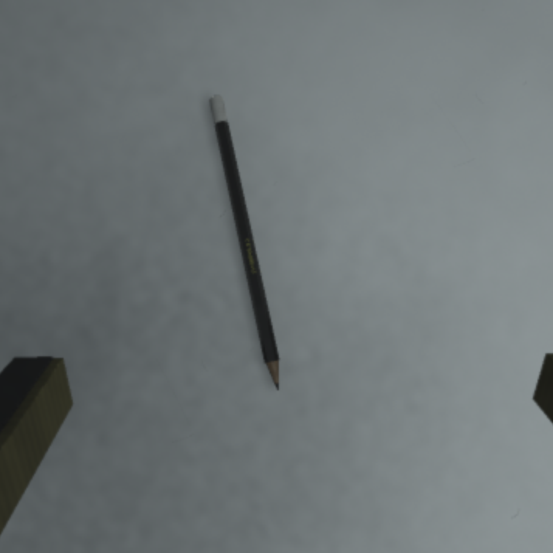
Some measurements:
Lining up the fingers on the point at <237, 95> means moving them 2.2 centimeters to the left and 5.1 centimeters up.
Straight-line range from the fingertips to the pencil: 11.7 centimeters.
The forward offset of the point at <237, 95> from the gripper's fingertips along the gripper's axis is 16.2 centimeters.
